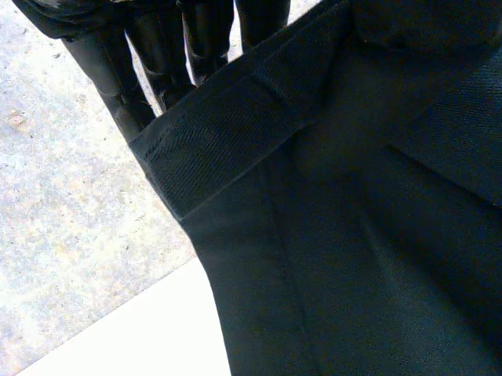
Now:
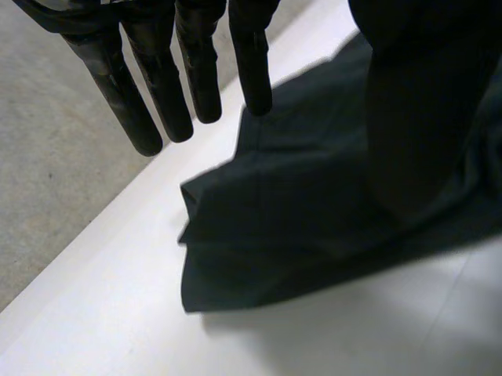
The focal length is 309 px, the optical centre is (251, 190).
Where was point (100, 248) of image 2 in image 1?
[150, 322]
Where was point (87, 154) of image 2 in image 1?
[158, 237]
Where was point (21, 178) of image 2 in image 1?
[107, 246]
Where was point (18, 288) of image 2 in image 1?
[73, 333]
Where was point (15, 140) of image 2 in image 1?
[113, 218]
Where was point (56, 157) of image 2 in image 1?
[136, 235]
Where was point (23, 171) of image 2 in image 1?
[110, 241]
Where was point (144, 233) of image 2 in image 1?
[190, 322]
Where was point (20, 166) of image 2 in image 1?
[110, 237]
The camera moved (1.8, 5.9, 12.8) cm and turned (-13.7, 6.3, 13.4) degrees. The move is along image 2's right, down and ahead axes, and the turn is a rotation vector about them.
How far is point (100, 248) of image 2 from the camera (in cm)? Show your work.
In image 1: (150, 322)
Lens distortion: small
Corrected for the turn = (150, 322) rotated by (13.7, -6.3, -13.4) degrees = (145, 267)
Shift in x = 145 − 100 = 45 px
Pixels from centre = 145 − 251 = -106 px
Depth = (focal length × move right − pixels from centre × move ahead) / shift = (309 × 1.8 − (-106) × 12.8) / 45 = (556.2 − (-1356.8)) / 45 = 1913 / 45 = 42.5 cm
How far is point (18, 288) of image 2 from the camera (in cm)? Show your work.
In image 1: (73, 333)
Lens distortion: small
Corrected for the turn = (73, 333) rotated by (13.7, -6.3, -13.4) degrees = (74, 296)
Shift in x = 74 − 18 = 56 px
Pixels from centre = 74 − 251 = -177 px
Depth = (focal length × move right − pixels from centre × move ahead) / shift = (309 × 1.8 − (-177) × 12.8) / 56 = (556.2 − (-2265.6)) / 56 = 2821.8 / 56 = 50.4 cm
